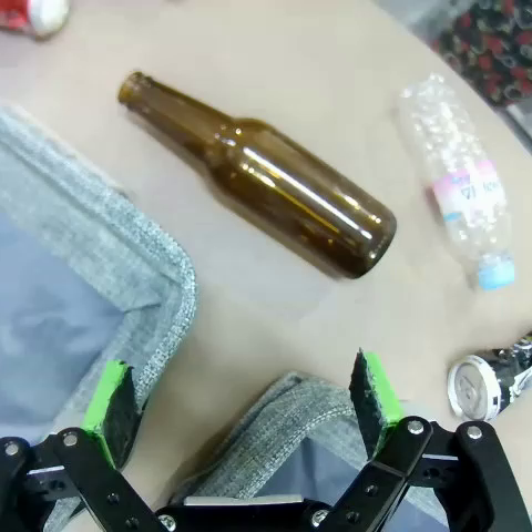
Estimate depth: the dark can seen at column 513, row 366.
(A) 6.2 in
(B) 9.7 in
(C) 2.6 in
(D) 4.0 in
(B) 9.7 in

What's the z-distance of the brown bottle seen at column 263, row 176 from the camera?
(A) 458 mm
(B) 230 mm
(B) 230 mm

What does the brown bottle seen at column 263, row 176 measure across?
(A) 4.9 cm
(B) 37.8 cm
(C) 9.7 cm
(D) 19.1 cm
(A) 4.9 cm

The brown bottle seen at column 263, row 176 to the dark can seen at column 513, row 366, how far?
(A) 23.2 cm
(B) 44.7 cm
(A) 23.2 cm

